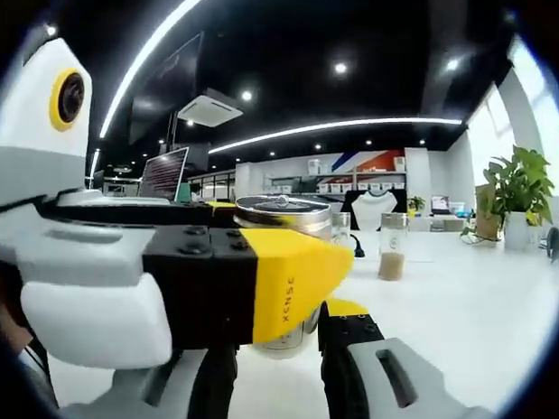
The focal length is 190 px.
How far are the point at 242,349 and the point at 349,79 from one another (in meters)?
3.420

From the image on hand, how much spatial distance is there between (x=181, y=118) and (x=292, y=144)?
3366 millimetres

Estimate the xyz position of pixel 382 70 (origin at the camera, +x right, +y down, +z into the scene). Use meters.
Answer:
(1.575, -2.136, 2.020)

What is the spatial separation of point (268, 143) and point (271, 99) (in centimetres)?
216.7

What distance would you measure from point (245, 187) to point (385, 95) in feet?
14.158

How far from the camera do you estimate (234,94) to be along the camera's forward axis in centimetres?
289.3

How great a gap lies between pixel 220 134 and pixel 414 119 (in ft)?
14.942

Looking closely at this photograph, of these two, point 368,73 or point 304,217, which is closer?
point 304,217

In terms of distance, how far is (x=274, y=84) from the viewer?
8.851 ft

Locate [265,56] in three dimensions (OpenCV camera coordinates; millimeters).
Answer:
(-185, -2105, 1989)

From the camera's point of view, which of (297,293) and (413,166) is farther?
(413,166)

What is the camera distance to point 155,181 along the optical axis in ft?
2.278

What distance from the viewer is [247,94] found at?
2806 millimetres

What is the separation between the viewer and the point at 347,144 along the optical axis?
16.786ft

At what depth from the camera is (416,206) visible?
2.461m

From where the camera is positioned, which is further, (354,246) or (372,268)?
(354,246)

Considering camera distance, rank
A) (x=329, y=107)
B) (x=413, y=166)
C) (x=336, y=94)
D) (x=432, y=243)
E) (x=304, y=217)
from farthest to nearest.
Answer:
(x=413, y=166) > (x=329, y=107) > (x=336, y=94) > (x=432, y=243) > (x=304, y=217)

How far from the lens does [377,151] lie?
182.72 inches

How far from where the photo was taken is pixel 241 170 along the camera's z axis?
17.940 feet

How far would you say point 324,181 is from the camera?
17.491ft

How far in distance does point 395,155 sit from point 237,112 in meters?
4.139

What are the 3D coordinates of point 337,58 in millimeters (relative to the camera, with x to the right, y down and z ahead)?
(805, -2119, 1947)

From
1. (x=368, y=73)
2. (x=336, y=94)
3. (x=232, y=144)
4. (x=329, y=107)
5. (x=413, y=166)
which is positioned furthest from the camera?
(x=232, y=144)
